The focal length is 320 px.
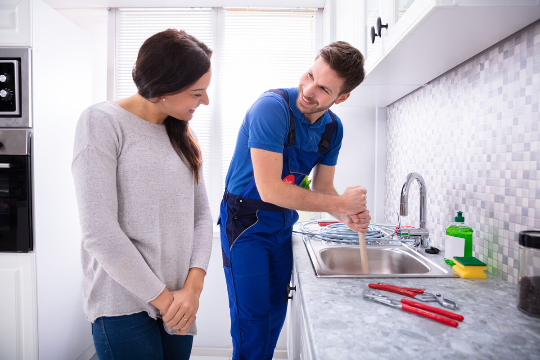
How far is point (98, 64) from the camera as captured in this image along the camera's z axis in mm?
2572

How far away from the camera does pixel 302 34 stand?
2.60 meters

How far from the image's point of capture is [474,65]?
111 cm

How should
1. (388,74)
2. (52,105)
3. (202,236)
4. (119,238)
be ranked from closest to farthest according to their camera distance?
1. (119,238)
2. (202,236)
3. (388,74)
4. (52,105)

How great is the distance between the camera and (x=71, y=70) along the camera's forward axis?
2049mm

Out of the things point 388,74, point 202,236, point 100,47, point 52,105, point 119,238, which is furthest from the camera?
point 100,47

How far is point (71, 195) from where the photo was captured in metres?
2.04

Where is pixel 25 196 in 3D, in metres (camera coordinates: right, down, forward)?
(-1.32, 0.09, 1.71)

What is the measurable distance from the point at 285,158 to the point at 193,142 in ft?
1.37

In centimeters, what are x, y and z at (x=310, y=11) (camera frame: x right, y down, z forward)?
(33, -138, 260)

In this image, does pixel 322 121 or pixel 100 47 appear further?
pixel 100 47

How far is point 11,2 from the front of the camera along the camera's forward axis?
1683mm

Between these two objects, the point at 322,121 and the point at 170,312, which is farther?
the point at 322,121

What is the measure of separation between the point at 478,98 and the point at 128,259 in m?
1.22

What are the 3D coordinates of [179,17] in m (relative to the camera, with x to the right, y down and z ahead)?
(-0.74, -1.34, 2.60)

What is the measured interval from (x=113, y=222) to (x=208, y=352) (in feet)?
6.48

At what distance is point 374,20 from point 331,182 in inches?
28.5

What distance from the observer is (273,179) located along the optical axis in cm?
113

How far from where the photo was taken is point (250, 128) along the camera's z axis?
1.18m

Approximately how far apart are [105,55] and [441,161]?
2.62 m

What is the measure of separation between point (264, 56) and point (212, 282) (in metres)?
1.84

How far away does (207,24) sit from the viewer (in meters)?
2.59
